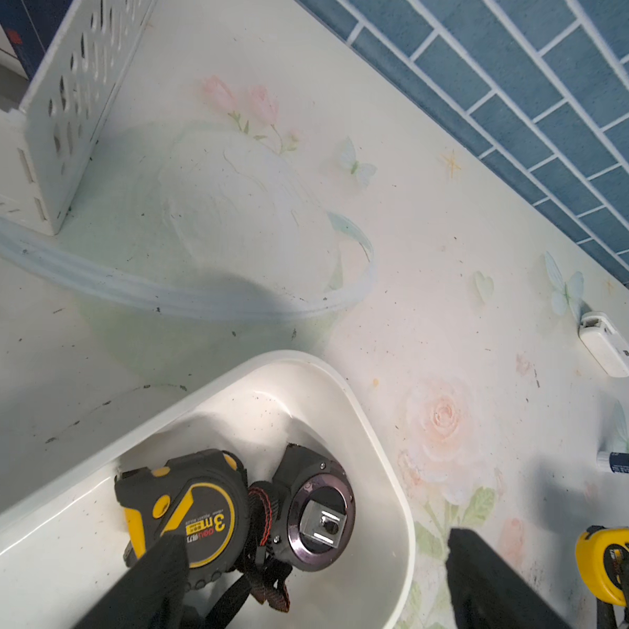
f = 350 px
To reach the black tape measure at 186,499, the hand has to go left.
The z-distance from the camera to the black tape measure at 186,499 is 0.186 metres.
